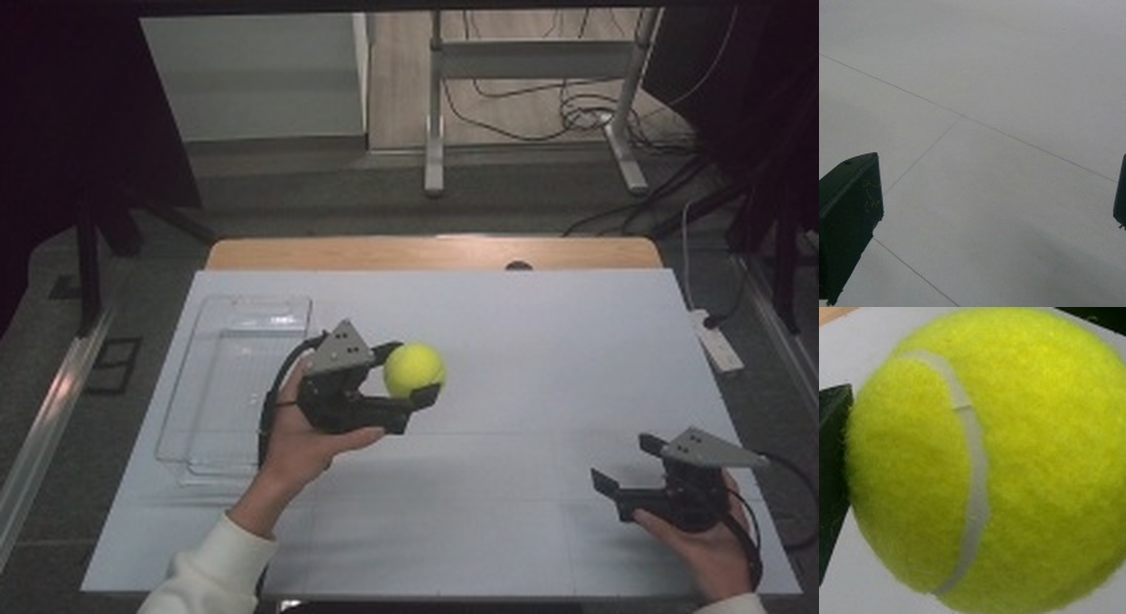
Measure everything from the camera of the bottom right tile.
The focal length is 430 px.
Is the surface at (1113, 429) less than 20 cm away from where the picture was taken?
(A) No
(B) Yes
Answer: B
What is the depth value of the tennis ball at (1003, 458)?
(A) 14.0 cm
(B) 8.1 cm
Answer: B
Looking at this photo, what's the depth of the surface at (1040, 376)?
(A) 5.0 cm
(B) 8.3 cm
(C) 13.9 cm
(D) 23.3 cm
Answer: B
